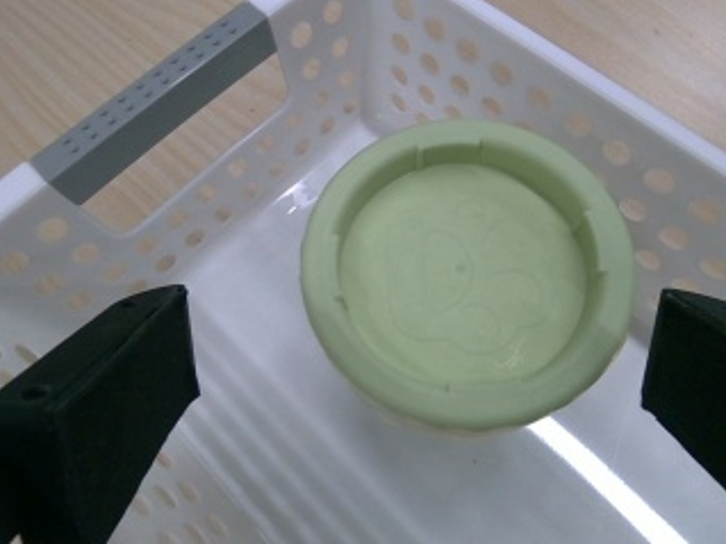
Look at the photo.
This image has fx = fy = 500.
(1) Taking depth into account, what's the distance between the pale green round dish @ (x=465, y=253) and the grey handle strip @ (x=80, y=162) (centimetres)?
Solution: 10.8 centimetres
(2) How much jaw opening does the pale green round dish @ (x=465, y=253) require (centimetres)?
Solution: 7.7 centimetres
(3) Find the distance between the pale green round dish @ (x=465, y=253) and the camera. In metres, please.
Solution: 0.127 metres
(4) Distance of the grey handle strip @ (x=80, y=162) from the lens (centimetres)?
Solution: 13.6 centimetres
